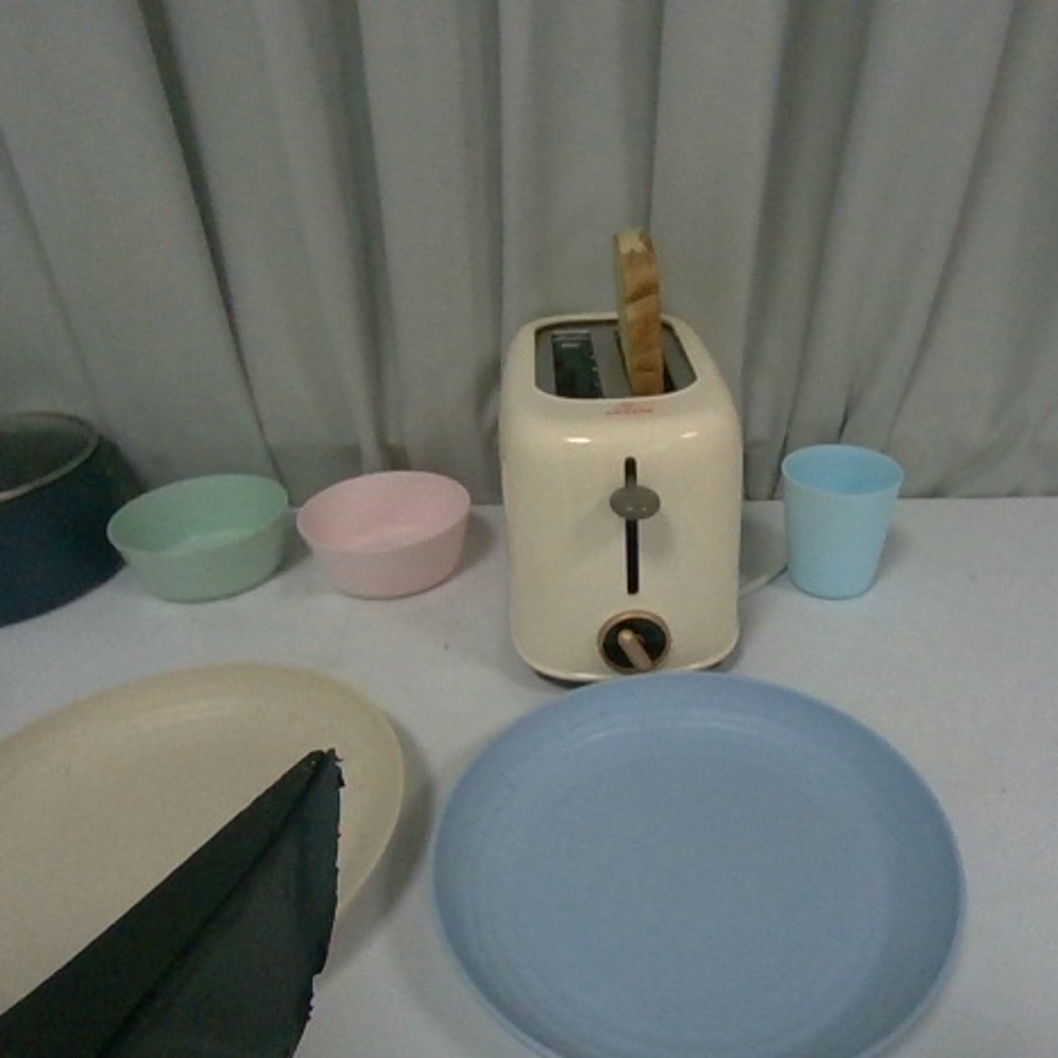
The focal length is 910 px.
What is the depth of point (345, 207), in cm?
59.2
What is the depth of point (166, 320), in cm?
63.2
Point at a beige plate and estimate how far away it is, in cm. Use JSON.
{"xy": [98, 816], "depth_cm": 43.9}
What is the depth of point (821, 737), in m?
0.462
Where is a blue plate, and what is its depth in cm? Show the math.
Location: (703, 871)
Edge pixels: (433, 880), (961, 880)
Apparent size = 961 - 433 = 528 px
Actual size ≈ 22.3 cm
Depth = focal length · actual size / apparent size = 910 · 22.3 / 528 = 38.4 cm
